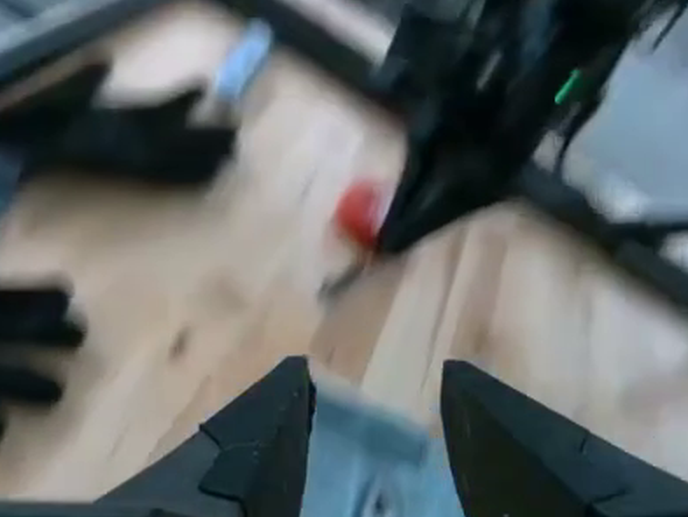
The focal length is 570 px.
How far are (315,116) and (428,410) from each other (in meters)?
0.303

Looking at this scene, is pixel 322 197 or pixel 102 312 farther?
pixel 322 197

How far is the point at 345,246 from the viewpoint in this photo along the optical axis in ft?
1.499

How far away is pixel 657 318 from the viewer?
0.610 metres

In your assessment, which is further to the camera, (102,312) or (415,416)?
(415,416)

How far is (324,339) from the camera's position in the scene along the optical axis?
390mm

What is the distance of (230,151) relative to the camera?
1.438 ft

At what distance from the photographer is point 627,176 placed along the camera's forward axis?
2.447 m

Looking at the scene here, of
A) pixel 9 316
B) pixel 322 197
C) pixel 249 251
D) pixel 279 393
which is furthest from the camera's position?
pixel 322 197

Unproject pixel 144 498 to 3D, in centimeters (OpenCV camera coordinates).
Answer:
(-2.0, 2.4, 5.6)

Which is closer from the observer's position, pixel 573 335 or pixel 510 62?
pixel 510 62

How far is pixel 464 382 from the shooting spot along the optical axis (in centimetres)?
9.2

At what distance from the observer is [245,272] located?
39.3cm

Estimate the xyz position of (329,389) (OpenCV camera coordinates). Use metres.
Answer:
(-0.009, 0.084, 0.358)

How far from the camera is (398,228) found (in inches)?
13.49

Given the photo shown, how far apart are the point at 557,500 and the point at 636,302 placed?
61.5 centimetres

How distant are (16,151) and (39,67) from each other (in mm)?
120

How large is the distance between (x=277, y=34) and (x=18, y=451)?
486mm

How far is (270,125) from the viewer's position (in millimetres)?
509

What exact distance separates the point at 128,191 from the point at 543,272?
0.391m

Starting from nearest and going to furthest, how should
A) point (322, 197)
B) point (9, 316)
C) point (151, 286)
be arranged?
point (9, 316) < point (151, 286) < point (322, 197)

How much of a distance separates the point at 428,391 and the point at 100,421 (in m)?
0.219

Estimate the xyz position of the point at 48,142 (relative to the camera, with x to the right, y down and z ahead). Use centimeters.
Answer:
(-18.2, -7.1, 34.2)
